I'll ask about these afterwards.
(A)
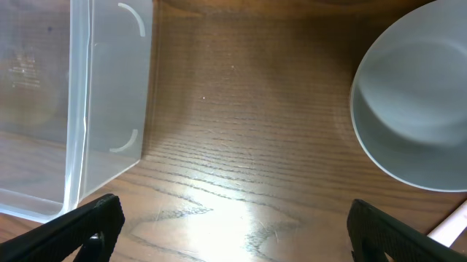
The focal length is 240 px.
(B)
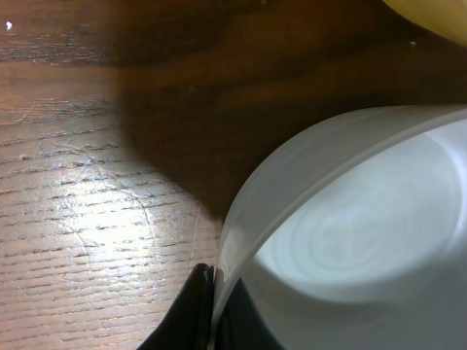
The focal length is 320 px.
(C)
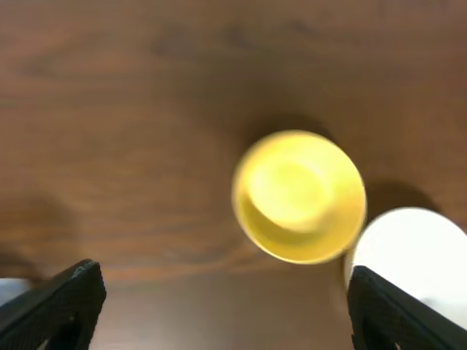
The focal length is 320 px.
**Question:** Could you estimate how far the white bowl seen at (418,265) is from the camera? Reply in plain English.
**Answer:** The white bowl seen at (418,265) is at a depth of 12.8 inches.

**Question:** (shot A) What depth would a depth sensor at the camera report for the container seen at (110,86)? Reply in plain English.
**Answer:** The container seen at (110,86) is at a depth of 9.2 inches.

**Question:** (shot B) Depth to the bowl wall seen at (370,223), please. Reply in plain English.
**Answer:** Looking through the camera, the bowl wall seen at (370,223) is about 4.8 inches away.

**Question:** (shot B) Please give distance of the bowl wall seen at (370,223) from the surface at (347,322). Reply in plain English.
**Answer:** The distance of the bowl wall seen at (370,223) from the surface at (347,322) is about 1.8 inches.

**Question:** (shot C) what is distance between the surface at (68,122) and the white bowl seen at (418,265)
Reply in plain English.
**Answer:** Measured point to point, the surface at (68,122) and the white bowl seen at (418,265) are 15.5 inches apart.

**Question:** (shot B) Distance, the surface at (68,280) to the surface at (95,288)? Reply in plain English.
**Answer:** The vector from the surface at (68,280) to the surface at (95,288) has a length of 0.4 inches.

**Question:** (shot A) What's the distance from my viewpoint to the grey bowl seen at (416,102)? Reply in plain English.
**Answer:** Along the camera's viewing axis, the grey bowl seen at (416,102) is 7.3 inches out.

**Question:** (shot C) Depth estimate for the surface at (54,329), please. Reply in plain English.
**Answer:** The estimated depth of the surface at (54,329) from the camera is 2.8 inches.

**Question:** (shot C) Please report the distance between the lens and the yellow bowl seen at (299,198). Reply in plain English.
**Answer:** As far as I can tell, the yellow bowl seen at (299,198) is 13.1 inches from the camera.

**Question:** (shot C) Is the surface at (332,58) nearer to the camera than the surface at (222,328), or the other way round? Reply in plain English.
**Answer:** Looking at the surface at (222,328) and the surface at (332,58), the camera sits closer to the surface at (222,328).

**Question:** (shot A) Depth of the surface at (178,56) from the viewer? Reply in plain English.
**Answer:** Seen from the camera, the surface at (178,56) lies at a depth of 8.6 inches.

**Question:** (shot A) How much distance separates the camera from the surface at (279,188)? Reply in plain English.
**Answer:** Measured from the camera, the surface at (279,188) is 8.7 inches away.

